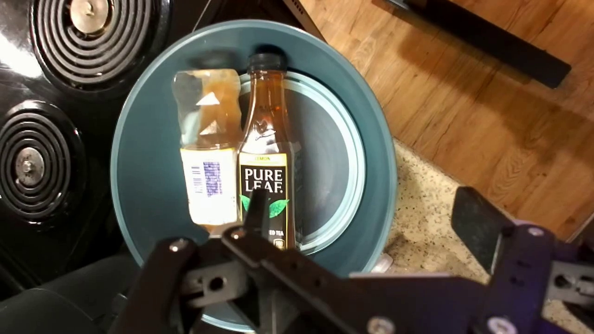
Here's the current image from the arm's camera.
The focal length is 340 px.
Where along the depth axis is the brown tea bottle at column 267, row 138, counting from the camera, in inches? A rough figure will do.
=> approx. 13 in
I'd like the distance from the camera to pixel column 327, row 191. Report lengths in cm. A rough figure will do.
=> approx. 39 cm
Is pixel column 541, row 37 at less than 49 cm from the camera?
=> no
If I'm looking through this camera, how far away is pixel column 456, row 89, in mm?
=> approx. 1145 mm
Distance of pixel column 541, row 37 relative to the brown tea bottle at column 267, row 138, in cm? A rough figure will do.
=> approx. 114 cm
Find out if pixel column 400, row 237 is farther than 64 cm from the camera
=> no
